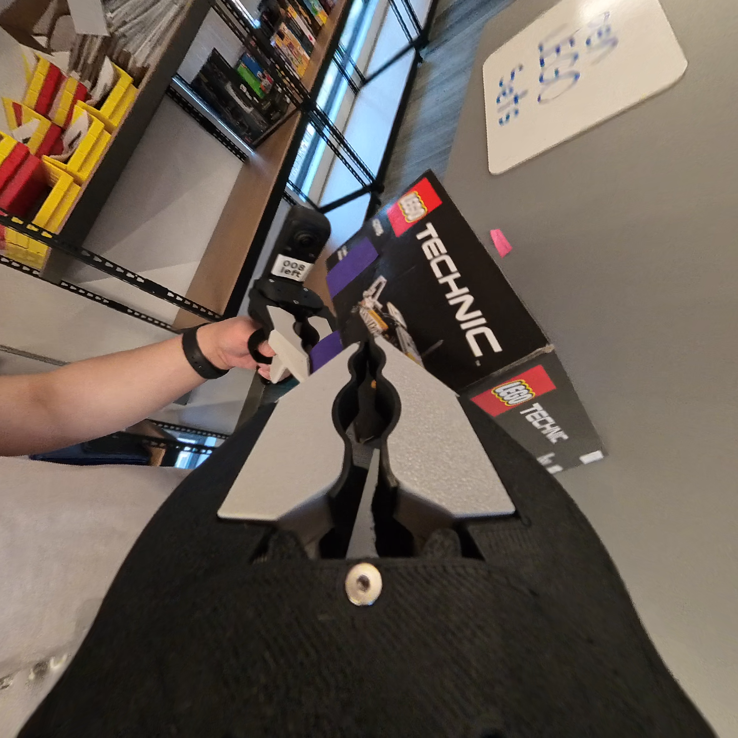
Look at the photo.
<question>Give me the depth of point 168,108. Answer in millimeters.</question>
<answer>1679 millimeters.</answer>
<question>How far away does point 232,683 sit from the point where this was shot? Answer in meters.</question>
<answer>0.041 meters.</answer>
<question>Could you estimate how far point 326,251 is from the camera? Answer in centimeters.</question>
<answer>208.4 centimeters.</answer>
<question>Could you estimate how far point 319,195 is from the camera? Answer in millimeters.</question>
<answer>2450 millimeters.</answer>
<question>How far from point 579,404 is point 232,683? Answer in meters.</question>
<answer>0.174 meters.</answer>
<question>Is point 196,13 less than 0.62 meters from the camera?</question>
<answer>Nope.</answer>
